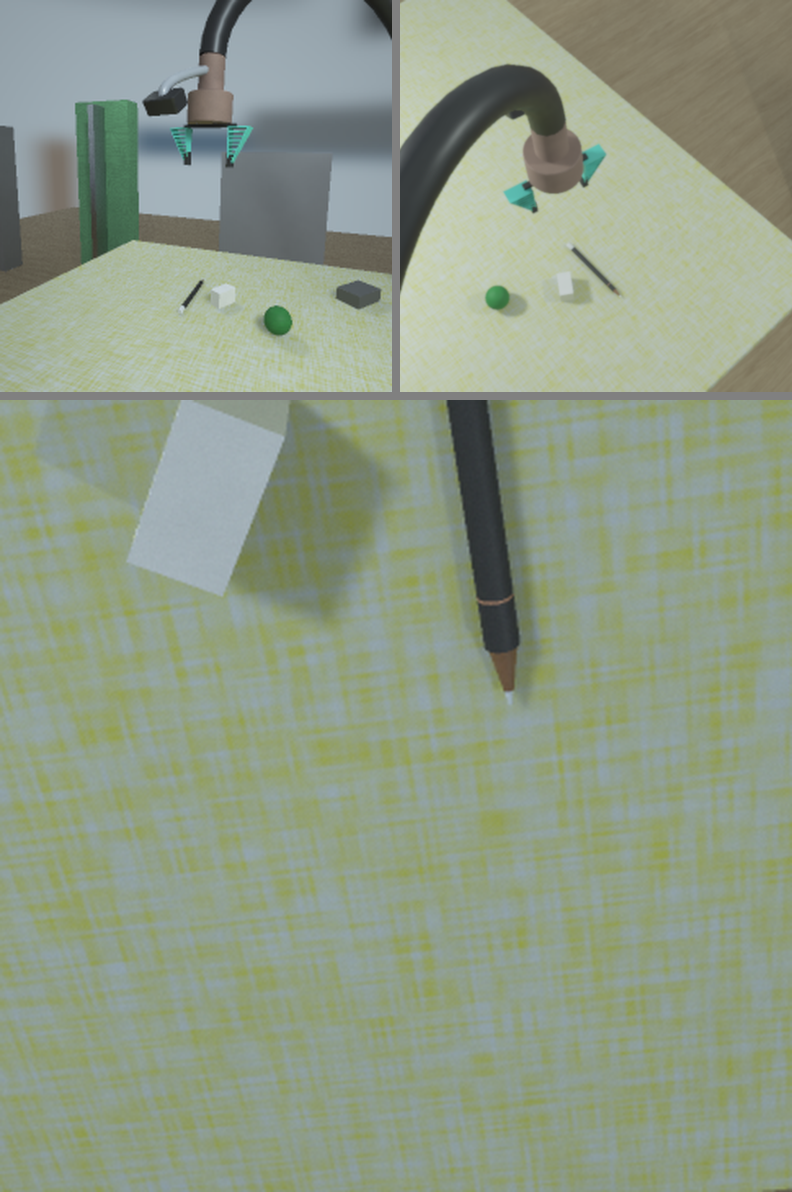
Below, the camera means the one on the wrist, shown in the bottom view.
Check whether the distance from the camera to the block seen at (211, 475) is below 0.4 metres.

yes

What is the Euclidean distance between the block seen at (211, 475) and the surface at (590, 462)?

roughly 0.093 metres

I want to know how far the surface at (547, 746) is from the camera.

Roughly 0.396 metres.

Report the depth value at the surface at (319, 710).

Around 0.389 metres.

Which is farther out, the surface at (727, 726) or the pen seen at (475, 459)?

The surface at (727, 726) sits farther back.

